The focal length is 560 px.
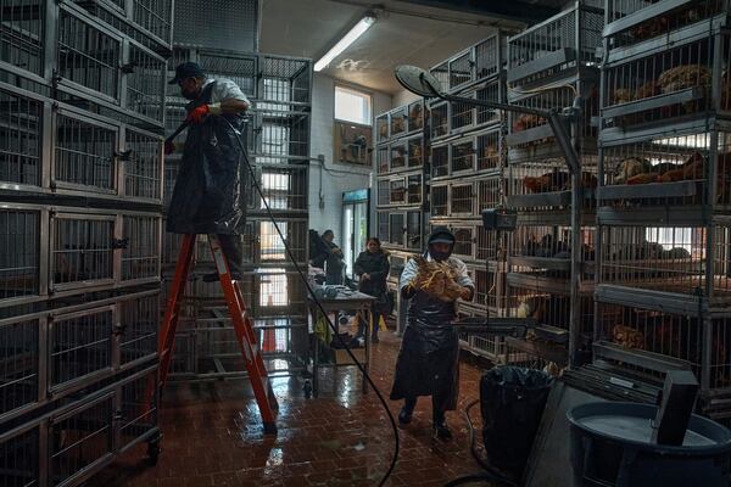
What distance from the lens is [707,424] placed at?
2504mm

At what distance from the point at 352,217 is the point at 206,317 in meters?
6.97

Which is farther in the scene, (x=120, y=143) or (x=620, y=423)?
(x=120, y=143)

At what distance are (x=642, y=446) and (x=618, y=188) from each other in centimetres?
176

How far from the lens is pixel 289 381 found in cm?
579

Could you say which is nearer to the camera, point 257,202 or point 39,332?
point 39,332

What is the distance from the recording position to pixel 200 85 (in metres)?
4.06

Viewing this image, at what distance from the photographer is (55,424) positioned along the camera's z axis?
2.70m

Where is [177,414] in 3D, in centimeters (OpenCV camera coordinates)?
(-159, 145, 473)

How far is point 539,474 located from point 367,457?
4.17 feet

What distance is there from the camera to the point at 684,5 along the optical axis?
301 centimetres

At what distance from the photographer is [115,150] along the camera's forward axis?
3131 millimetres

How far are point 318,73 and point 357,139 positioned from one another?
1661 millimetres

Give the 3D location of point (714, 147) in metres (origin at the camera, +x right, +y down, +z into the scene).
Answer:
(1.83, -0.50, 2.93)

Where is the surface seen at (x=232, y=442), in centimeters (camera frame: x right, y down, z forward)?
(-98, 147, 413)

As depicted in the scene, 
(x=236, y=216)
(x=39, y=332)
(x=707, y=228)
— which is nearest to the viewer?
(x=39, y=332)

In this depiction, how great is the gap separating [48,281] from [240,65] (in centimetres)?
384

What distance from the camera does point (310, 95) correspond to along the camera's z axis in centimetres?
559

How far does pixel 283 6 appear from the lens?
336 inches

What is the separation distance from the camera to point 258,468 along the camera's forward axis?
3709 millimetres

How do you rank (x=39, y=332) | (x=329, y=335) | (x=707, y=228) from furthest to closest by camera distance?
(x=329, y=335) → (x=707, y=228) → (x=39, y=332)

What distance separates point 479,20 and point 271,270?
17.8ft
